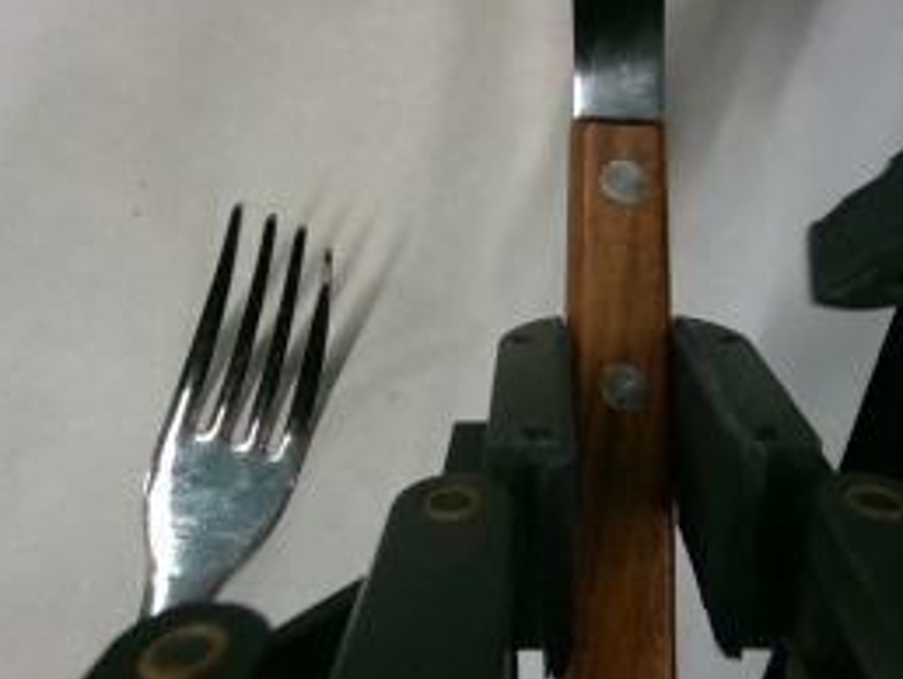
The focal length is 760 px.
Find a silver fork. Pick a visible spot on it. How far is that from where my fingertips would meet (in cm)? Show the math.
Where the fingertips would meet: pixel (620, 379), depth ≈ 11.4 cm
Silver fork: pixel (218, 481), depth ≈ 13.4 cm
Ahead = object depth - fingertip depth = 13.4 - 11.4 = 2.0 cm
Right of the fingertips ≈ -6.9 cm
Down from the fingertips ≈ 1.9 cm
Straight-line distance = sqrt(ahead^2 + right^2 + down^2) = sqrt(2.0^2 + (-6.9)^2 + 1.9^2) = 7.4 cm
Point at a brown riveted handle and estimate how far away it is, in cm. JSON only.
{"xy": [621, 673], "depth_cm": 8.5}
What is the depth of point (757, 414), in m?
0.074
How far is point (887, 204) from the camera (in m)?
0.106
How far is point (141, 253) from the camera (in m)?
0.135
